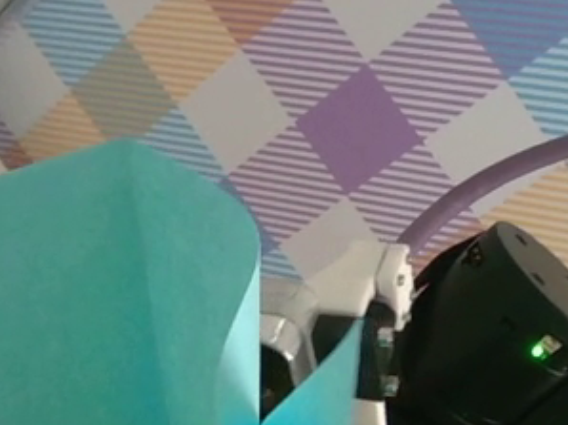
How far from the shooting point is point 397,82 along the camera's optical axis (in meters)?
0.722

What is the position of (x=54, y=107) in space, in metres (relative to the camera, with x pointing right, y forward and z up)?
(-0.249, 0.817, 0.112)

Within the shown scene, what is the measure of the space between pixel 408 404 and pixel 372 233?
48.8cm

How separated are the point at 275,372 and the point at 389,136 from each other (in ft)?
1.874

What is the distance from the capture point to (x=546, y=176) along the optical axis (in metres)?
0.689

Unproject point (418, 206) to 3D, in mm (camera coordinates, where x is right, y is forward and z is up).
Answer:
(129, 733, 4)

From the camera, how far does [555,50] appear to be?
68.1cm

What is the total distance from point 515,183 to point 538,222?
0.041 metres

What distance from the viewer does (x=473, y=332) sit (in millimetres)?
250

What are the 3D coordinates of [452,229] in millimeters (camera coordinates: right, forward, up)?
(159, 718, -18)

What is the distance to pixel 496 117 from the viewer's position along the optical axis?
2.306 ft

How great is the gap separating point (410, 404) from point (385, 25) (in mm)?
515

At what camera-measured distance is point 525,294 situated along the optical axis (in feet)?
0.799

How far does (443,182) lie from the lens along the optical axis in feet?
2.375

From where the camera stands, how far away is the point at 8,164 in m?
0.844

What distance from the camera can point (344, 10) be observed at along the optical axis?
2.380 feet
